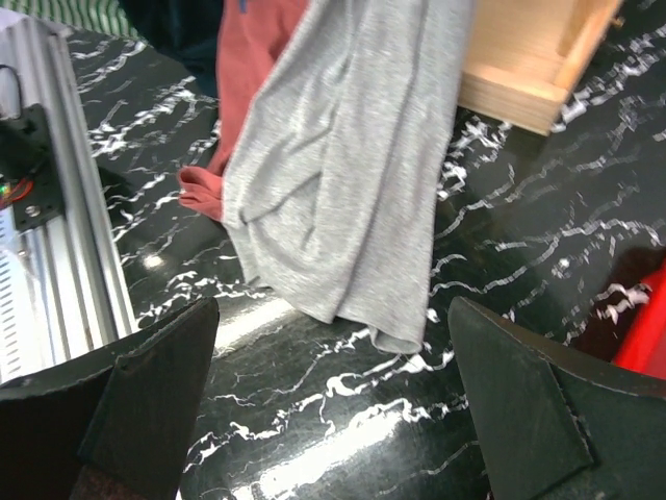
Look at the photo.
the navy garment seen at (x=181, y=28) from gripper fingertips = 395 millimeters
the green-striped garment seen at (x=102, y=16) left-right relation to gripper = left
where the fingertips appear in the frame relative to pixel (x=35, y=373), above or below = above
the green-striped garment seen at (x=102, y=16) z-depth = 409 millimeters
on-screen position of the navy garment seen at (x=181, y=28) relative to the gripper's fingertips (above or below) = above
